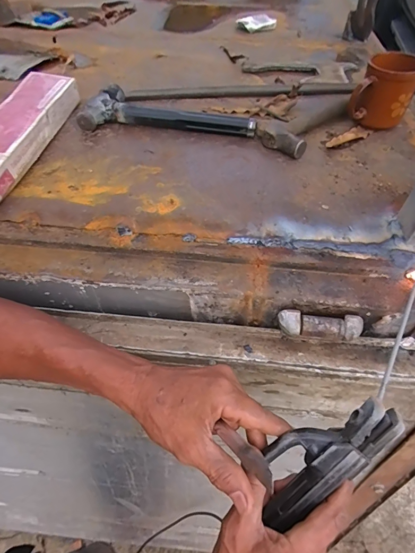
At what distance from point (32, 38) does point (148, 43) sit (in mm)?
335

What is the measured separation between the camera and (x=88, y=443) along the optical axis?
1.670 ft

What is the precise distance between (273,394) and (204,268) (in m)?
0.165

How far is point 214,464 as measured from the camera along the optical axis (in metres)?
0.261

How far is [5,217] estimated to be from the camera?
395 millimetres

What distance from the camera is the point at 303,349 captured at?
357mm

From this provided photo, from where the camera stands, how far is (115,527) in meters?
0.790

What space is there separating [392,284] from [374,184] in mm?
157

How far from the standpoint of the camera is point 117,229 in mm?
381

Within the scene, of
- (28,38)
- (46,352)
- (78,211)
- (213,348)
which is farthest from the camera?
(28,38)

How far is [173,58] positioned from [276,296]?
2.234ft

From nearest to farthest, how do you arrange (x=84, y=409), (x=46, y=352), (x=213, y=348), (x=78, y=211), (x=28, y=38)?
(x=46, y=352), (x=213, y=348), (x=78, y=211), (x=84, y=409), (x=28, y=38)

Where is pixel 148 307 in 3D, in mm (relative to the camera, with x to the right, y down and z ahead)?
(-71, 37, 393)

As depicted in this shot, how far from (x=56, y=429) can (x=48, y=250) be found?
284 millimetres

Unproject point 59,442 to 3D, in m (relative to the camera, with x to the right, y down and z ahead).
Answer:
(-0.234, 0.262, 0.518)

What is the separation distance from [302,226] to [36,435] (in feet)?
1.659

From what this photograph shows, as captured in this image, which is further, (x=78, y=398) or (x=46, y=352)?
(x=78, y=398)

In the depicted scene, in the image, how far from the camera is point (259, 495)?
273mm

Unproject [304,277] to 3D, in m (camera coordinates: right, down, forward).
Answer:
(0.108, 0.001, 0.365)

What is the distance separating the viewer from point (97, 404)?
17.07 inches

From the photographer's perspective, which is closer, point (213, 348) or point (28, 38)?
point (213, 348)

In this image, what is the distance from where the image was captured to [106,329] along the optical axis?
0.372 meters

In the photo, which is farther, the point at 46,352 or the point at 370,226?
the point at 370,226
